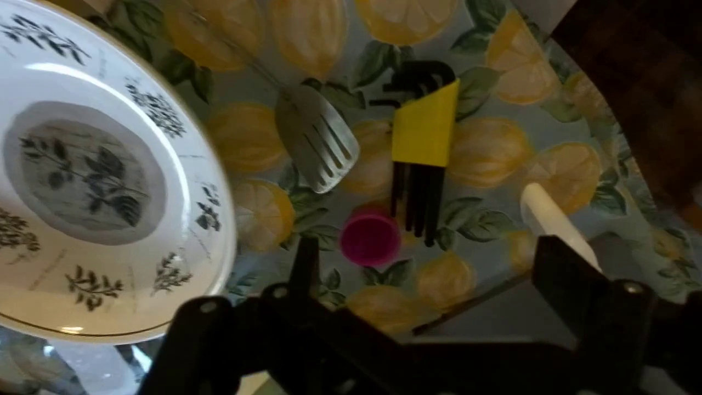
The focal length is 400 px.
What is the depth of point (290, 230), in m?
0.419
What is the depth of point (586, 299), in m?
0.127
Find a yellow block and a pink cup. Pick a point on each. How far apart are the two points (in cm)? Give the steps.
Yellow block: at (423, 124), depth ≈ 34.0 cm
Pink cup: at (369, 240), depth ≈ 39.7 cm
Offset in the image plane ≈ 11.3 cm
Depth offset = 39.7 − 34.0 = 5.7 cm
Total distance = √(offset in the image plane² + depth offset²) = √(11.3² + 5.7²) = 12.7 cm
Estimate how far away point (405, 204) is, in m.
0.397
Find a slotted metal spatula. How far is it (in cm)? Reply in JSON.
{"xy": [318, 139], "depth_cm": 35.9}
